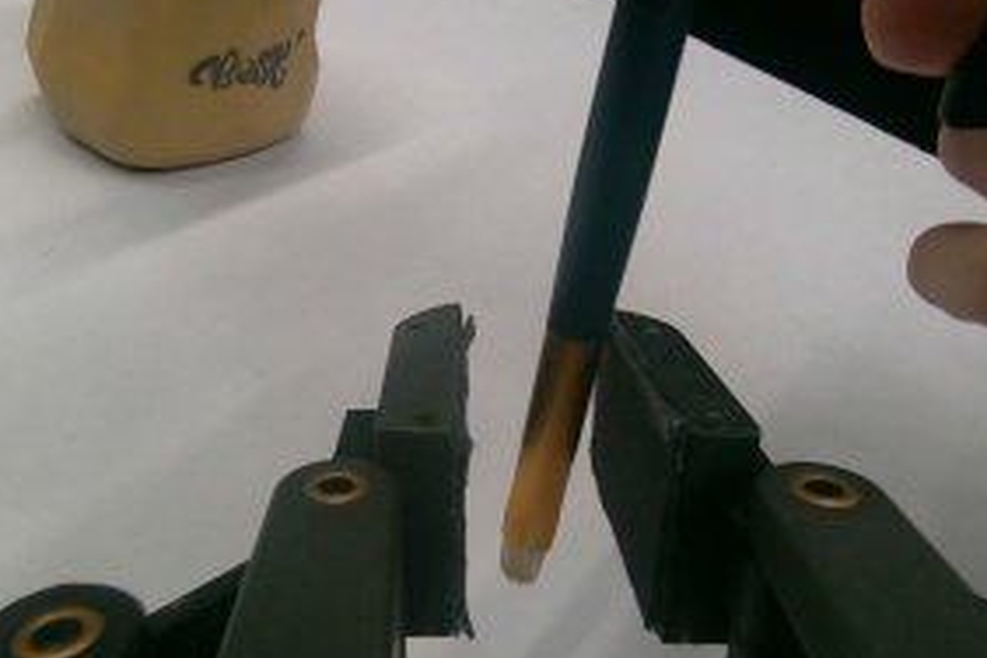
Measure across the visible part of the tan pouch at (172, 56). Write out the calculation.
True size ≈ 7.9 cm
Opposite edges: (33, 56), (316, 56)
Size in pixels = 316 - 33 = 283 px
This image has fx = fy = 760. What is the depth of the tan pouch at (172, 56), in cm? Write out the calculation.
Distance from the camera = focal length · true size / size in pixels = 760 · 7.9 / 283 = 21.2 cm
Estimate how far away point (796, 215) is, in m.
0.311
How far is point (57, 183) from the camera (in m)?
0.211
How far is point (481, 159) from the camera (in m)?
0.279
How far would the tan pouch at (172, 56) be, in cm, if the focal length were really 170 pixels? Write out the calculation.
Distance from the camera = focal length · true size / size in pixels = 170 · 7.9 / 283 = 4.7 cm
